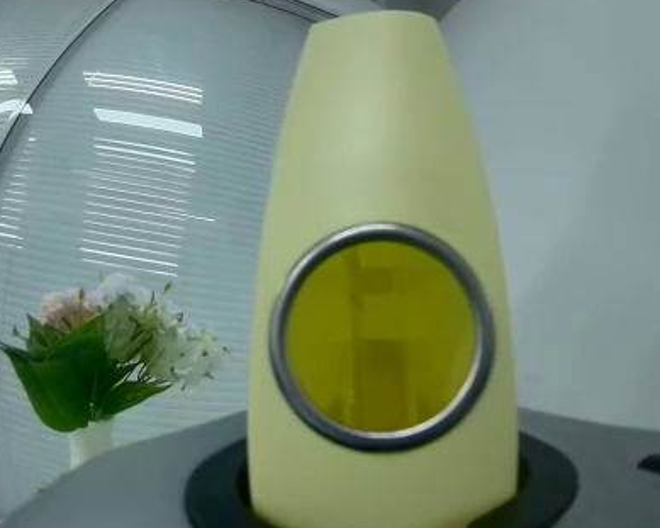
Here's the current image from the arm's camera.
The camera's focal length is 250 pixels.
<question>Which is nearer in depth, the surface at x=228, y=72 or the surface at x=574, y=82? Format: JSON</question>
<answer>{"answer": "surface at x=574, y=82"}</answer>
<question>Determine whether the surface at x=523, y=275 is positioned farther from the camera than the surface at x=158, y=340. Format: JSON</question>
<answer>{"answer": true}</answer>
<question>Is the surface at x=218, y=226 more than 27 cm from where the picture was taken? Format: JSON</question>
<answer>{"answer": true}</answer>
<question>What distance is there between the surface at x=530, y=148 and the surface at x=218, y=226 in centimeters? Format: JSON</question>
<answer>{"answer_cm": 87.6}</answer>
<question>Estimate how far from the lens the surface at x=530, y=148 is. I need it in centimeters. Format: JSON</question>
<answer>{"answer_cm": 54.4}</answer>
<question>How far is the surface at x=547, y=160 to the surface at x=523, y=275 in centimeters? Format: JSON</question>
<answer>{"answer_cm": 31.8}</answer>
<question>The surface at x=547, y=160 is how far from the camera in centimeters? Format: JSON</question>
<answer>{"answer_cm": 49.0}</answer>
